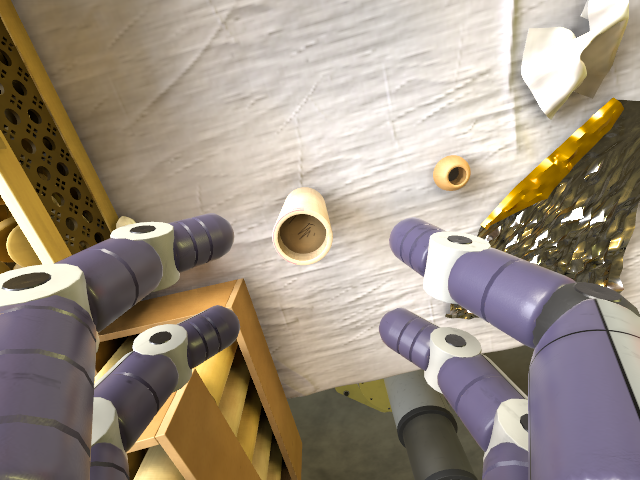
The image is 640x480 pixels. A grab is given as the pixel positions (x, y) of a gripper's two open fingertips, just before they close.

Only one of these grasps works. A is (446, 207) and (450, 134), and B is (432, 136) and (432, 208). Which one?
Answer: A

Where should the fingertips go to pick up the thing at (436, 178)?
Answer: [[434, 197], [462, 145]]

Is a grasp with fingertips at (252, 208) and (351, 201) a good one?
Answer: Yes

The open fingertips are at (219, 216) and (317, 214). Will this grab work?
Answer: No

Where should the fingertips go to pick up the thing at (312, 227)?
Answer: [[264, 222], [342, 229]]

